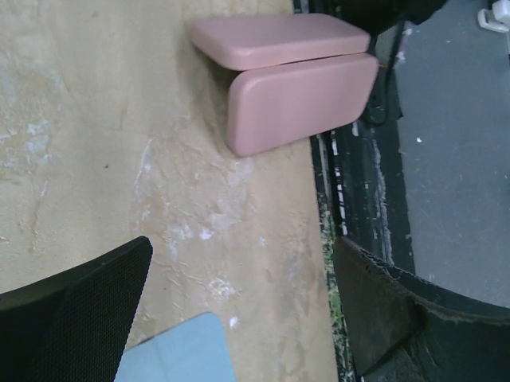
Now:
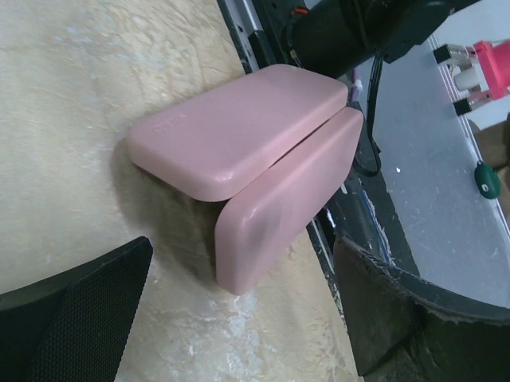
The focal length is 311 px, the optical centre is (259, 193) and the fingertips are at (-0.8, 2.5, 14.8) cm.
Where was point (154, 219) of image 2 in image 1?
[196, 87]
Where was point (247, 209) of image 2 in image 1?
[253, 78]
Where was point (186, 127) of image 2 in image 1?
[230, 26]
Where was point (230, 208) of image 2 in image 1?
[241, 76]
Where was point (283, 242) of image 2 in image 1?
[281, 132]
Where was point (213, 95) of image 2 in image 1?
[260, 18]
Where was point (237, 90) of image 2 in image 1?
[280, 19]
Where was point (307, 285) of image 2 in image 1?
[296, 183]
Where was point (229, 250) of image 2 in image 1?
[234, 109]
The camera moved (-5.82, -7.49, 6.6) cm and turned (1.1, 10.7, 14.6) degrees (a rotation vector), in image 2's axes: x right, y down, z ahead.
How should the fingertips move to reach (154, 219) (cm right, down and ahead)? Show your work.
In image 1: (196, 87)
Lens distortion: small
Corrected for the turn = (196, 87) rotated by (-1.1, -10.7, -14.6) degrees = (107, 115)
Parallax in y = 115 − 219 = -104 px
Pixels from centre = 115 − 193 = -78 px
Depth = (focal length × move down − pixels from centre × move ahead) / parallax = (311 × (-7.49) − (-78) × 6.6) / (-104) = (-2329.39 − (-514.8)) / (-104) = -1814.59 / (-104) = 17.4 cm
Right of the camera = (x − centre x) × depth / focal length = (154 − 259) × 17.4 / 311 = -5.9 cm
Down from the camera = (y − centre y) × depth / focal length = (219 − 193) × 17.4 / 311 = 1.5 cm
Offset = (right, down, depth) − fingertips = (-5.9, 1.5, 17.4) − (-0.8, 2.5, 14.8) = (-5.1, -1.0, 2.6) cm
If I closed now, would that point be between the fingertips? no
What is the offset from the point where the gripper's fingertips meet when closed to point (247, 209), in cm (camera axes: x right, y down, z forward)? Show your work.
In image 1: (253, 78)
Lens distortion: small
Corrected for the turn = (253, 78) rotated by (-1.1, -10.7, -14.6) degrees = (166, 94)
Parallax in y = 94 − 209 = -115 px
Pixels from centre = 94 − 193 = -99 px
Depth = (focal length × move down − pixels from centre × move ahead) / parallax = (311 × (-7.49) − (-99) × 6.6) / (-115) = (-2329.39 − (-653.4)) / (-115) = -1675.99 / (-115) = 14.6 cm
Right of the camera = (x − centre x) × depth / focal length = (247 − 259) × 14.6 / 311 = -0.6 cm
Down from the camera = (y − centre y) × depth / focal length = (209 − 193) × 14.6 / 311 = 0.8 cm
Offset = (right, down, depth) − fingertips = (-0.6, 0.8, 14.6) − (-0.8, 2.5, 14.8) = (0.2, -1.7, -0.2) cm
If I closed now, would that point be between the fingertips? maybe
